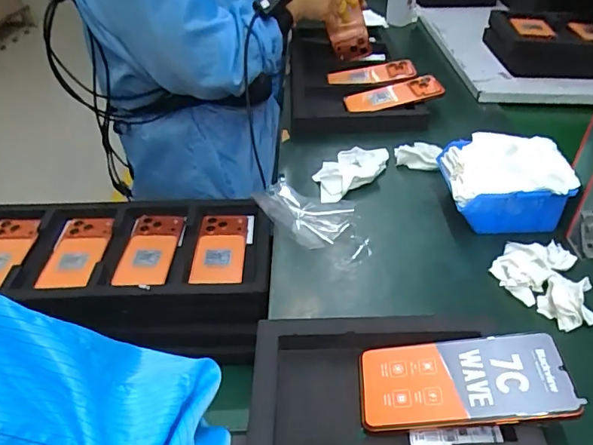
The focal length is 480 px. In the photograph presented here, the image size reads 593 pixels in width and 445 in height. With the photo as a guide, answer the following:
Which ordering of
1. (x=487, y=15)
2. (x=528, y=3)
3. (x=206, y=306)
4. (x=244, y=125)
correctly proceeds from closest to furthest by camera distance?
1. (x=206, y=306)
2. (x=244, y=125)
3. (x=487, y=15)
4. (x=528, y=3)

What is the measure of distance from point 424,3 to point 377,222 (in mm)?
760

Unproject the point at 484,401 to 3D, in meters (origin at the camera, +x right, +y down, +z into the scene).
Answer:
(0.145, 0.138, 0.364)

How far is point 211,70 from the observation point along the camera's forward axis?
0.70 metres

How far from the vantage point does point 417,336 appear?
0.42 meters

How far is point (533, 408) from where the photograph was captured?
34.9 centimetres

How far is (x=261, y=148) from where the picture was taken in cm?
99.9

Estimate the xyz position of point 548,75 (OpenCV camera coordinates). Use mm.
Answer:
(453, -265, 843)

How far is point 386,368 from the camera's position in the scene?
40.7cm

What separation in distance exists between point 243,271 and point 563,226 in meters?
0.42

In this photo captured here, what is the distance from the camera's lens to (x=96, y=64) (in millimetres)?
811

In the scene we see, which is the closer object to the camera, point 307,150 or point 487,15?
point 307,150

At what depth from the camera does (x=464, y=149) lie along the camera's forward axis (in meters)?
0.60

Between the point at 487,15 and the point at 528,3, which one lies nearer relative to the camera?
the point at 487,15

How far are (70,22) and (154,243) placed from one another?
1.246 feet

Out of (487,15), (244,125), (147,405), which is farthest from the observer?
(487,15)

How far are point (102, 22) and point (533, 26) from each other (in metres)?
0.76

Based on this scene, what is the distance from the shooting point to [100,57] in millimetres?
790

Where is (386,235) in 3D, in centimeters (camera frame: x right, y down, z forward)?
(10.9, 1.6, 57.5)

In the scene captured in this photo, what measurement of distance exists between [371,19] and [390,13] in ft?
0.26

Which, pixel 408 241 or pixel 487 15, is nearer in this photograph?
pixel 408 241

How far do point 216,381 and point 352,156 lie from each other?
434 mm

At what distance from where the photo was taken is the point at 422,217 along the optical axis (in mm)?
598
